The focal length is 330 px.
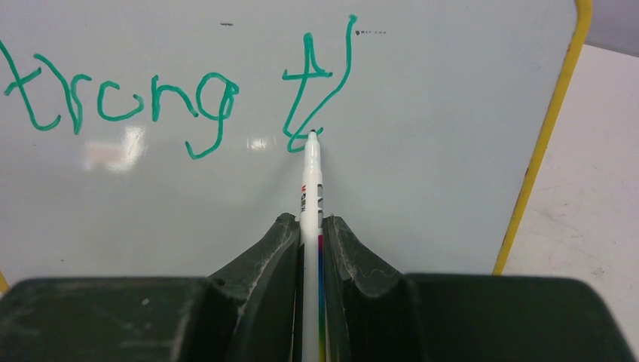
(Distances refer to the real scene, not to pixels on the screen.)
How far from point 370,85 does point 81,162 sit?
16.8 cm

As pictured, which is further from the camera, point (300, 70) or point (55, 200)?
point (55, 200)

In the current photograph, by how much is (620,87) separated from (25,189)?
0.661m

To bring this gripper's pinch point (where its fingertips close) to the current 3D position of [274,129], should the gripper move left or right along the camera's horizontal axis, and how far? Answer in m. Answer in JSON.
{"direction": "left", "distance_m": 0.020}

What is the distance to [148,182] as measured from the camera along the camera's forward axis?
0.627 feet

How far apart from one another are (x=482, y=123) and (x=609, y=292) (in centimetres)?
28.4

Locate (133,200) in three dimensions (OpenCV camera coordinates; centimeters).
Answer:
(-11.1, 1.3, 19.6)

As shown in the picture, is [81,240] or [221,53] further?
[81,240]

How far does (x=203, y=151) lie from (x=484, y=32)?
15.7 cm

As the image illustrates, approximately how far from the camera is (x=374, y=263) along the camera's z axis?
0.086 meters

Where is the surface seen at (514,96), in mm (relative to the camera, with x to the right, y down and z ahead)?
(103, -44, 170)

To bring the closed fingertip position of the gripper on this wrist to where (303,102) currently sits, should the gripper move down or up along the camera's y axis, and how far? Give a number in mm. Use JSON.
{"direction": "up", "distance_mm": 59}

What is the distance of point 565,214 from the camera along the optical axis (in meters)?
0.357

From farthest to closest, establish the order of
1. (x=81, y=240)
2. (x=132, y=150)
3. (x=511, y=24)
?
(x=81, y=240), (x=132, y=150), (x=511, y=24)

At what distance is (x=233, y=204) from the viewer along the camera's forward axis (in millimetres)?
197

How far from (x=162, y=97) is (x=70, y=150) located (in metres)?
0.065

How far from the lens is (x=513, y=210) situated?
0.199 metres

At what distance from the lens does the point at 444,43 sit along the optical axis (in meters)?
0.159

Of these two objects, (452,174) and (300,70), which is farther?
(452,174)

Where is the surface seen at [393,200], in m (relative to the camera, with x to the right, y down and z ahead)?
(0.046, 0.012, 0.196)

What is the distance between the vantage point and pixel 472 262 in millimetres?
217

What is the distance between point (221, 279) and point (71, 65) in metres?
0.158

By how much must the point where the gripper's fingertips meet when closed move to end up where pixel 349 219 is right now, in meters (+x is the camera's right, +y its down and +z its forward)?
(0.023, 0.006, 0.052)

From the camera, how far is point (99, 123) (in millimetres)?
176

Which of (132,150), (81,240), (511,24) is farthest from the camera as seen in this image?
(81,240)

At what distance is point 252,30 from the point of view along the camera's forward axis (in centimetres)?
15.6

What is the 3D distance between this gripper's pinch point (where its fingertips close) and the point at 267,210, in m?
0.057
